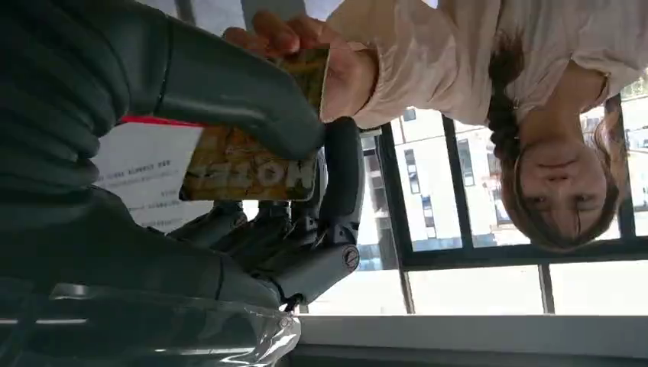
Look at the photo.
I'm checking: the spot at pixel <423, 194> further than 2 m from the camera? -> Yep
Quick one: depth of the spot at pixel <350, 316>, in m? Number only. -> 3.35
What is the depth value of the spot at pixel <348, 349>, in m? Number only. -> 3.36
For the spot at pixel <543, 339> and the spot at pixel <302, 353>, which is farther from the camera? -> spot at pixel <302, 353>
